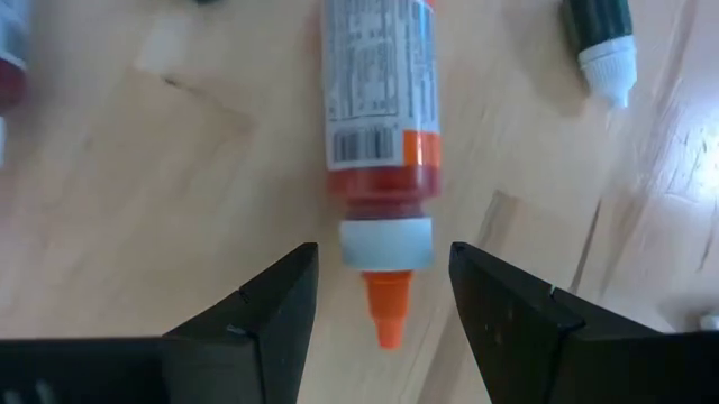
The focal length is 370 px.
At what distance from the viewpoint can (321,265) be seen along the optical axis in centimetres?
12.5

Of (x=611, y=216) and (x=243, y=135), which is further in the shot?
(x=611, y=216)

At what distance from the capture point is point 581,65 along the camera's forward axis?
138mm

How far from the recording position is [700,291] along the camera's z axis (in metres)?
0.15

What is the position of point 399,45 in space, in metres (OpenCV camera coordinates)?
(0.011, -0.042, 0.099)

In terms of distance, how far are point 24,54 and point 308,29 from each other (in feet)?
0.28

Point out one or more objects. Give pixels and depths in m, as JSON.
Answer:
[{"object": "orange bottle", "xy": [376, 91], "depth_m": 0.097}]

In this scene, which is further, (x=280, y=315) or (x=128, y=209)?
(x=128, y=209)

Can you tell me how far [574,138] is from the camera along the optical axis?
0.14 metres

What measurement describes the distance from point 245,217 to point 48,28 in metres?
0.08

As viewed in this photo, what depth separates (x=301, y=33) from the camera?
0.13 metres

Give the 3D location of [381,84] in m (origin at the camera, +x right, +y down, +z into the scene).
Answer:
(0.006, -0.031, 0.097)

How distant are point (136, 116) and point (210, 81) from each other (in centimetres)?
2.6

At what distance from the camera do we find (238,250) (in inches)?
4.74

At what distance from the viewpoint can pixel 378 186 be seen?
97 mm

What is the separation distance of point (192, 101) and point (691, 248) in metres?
0.21

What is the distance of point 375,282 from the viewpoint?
4.17 inches

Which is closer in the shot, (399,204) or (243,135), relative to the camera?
(399,204)
